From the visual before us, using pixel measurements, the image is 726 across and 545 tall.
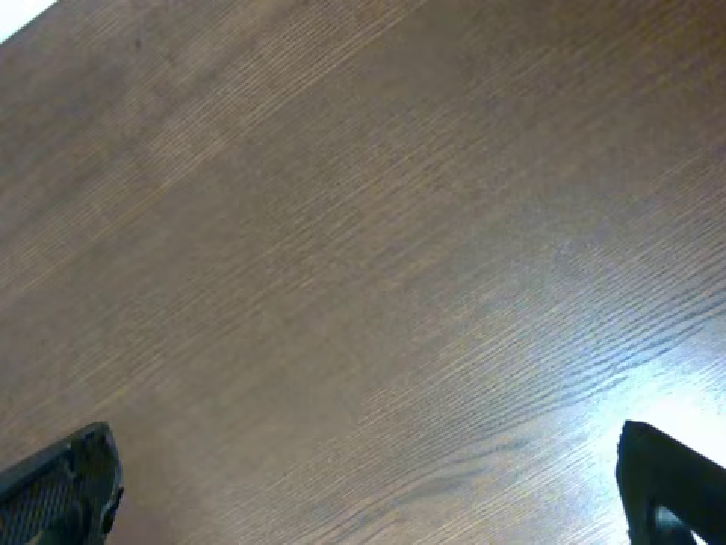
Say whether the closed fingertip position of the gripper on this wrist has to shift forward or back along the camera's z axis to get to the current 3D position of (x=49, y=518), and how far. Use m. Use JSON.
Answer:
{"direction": "back", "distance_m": 0.017}

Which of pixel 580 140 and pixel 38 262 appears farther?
pixel 38 262

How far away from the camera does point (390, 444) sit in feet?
1.07

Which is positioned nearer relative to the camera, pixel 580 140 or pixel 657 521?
pixel 657 521

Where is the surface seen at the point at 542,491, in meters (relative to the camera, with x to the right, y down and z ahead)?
(0.118, 0.144, 0.323)

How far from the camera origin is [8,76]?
1.081ft

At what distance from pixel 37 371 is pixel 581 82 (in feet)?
1.36

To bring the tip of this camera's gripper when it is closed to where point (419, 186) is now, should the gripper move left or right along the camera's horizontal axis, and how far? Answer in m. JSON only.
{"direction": "right", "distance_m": 0.038}

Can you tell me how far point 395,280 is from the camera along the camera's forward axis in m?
0.32

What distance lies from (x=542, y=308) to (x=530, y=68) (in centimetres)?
15.3

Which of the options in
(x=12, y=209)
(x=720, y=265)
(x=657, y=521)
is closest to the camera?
(x=657, y=521)

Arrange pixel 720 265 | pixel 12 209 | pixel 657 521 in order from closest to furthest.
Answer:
pixel 657 521
pixel 720 265
pixel 12 209

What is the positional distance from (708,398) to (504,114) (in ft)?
0.74

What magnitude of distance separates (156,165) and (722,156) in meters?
0.37

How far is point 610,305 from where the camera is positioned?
0.32 meters

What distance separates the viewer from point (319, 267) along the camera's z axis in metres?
0.32

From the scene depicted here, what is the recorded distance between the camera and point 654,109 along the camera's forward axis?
310mm

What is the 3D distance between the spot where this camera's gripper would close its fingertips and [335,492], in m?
0.26

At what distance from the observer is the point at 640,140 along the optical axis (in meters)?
0.31

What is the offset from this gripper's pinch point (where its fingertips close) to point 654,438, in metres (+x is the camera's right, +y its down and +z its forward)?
(0.048, -0.008, -0.016)

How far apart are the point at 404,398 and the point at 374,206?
128mm

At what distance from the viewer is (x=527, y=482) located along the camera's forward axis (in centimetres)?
32.3

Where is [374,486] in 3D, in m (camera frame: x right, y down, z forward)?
(0.008, 0.143, 0.328)

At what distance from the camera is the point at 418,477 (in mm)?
327

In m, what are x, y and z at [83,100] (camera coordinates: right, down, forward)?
(-0.190, -0.117, 0.328)

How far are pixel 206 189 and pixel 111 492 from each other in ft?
0.84

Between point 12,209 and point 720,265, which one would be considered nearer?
point 720,265
